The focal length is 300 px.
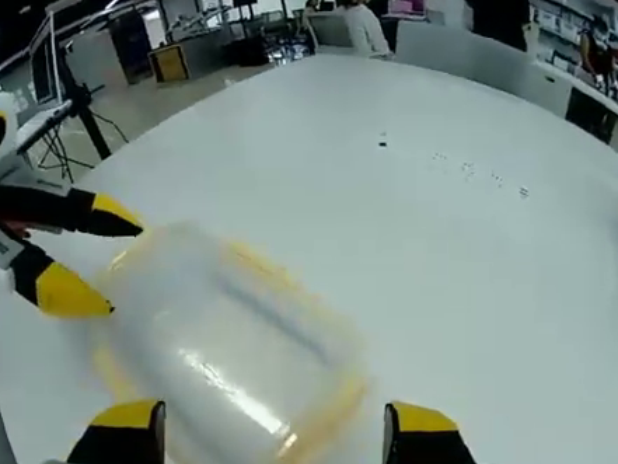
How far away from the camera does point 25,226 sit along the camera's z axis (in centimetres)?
15.5

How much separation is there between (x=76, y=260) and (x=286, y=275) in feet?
0.927

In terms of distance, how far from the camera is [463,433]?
0.472ft

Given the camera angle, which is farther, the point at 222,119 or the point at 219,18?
the point at 219,18

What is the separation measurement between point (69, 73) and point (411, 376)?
3.106 feet

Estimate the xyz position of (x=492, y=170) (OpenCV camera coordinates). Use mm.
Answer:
(262, -93, 356)

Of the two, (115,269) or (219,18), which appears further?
(219,18)

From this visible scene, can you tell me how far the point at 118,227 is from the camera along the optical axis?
0.661 ft

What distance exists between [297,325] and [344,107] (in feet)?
1.456

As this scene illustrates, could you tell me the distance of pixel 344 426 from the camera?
0.523 feet

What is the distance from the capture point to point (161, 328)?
8.68 inches

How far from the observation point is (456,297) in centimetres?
22.2

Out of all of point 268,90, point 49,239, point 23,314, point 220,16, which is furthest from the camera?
point 220,16

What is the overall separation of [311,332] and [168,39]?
611.7cm

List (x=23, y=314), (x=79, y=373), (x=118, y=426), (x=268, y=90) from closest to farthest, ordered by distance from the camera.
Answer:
(x=118, y=426)
(x=79, y=373)
(x=23, y=314)
(x=268, y=90)

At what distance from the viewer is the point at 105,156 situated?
2.360ft

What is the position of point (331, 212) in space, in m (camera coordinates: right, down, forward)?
(0.023, -0.020, 0.307)

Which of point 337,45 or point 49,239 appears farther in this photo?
point 337,45

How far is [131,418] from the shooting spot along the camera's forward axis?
0.236ft

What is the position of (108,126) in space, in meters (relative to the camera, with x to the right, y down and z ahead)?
(-2.556, -1.482, 3.064)

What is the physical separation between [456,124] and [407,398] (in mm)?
472

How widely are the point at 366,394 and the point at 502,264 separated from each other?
18.2cm

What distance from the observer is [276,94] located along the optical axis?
0.624 meters
